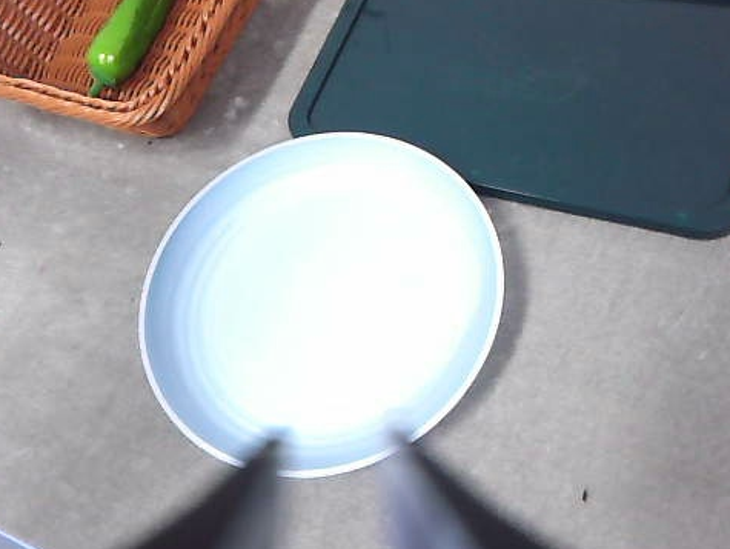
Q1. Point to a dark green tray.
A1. (557, 82)

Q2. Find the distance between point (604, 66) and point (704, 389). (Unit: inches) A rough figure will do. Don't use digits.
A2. eight inches

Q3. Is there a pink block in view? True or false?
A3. false

